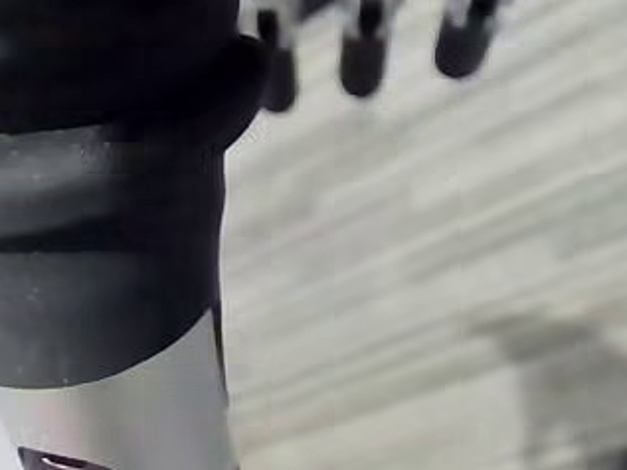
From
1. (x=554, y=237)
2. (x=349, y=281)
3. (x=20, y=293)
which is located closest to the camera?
(x=20, y=293)

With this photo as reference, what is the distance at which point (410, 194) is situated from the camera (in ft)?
2.19

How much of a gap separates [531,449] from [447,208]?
0.798ft

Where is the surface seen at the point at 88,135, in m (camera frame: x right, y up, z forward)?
(-0.022, 0.010, 0.057)

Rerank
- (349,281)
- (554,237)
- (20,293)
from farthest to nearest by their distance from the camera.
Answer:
(349,281)
(554,237)
(20,293)

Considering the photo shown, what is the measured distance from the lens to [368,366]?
667 millimetres

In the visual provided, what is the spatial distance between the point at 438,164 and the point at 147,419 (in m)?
0.61

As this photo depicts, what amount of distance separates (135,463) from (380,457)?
60.3 centimetres

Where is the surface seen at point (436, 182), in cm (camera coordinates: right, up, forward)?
(13.5, 5.9, 65.7)

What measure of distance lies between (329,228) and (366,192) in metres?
0.06

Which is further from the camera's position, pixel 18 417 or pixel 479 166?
pixel 479 166

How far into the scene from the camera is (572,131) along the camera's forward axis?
600 millimetres

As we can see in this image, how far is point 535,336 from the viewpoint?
1.955ft

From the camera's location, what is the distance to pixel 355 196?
698 mm

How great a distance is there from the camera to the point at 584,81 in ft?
1.97

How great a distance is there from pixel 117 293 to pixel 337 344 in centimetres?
62.8

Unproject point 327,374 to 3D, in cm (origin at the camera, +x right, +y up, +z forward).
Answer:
(1.5, -15.2, 68.6)

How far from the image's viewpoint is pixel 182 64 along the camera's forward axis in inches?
2.31

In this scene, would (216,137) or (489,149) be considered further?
(489,149)

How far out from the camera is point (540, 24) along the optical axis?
2.049 ft

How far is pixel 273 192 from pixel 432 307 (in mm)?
241

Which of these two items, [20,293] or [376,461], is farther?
[376,461]

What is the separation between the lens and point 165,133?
0.06m
